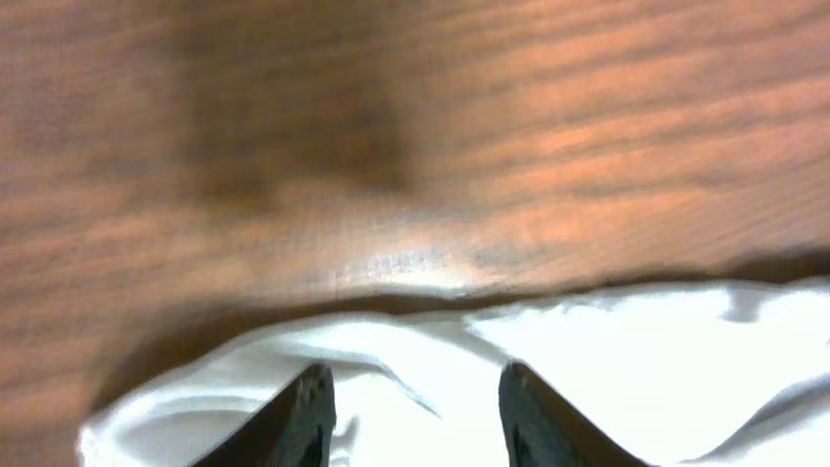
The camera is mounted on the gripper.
Prompt: How big is the sideways gap from the hand to the cloth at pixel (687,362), and which way? (in centimetres)
Response: right: 11.3

Prompt: Estimate how far from the lens the cloth is. (in centimetres)
Response: 17.3

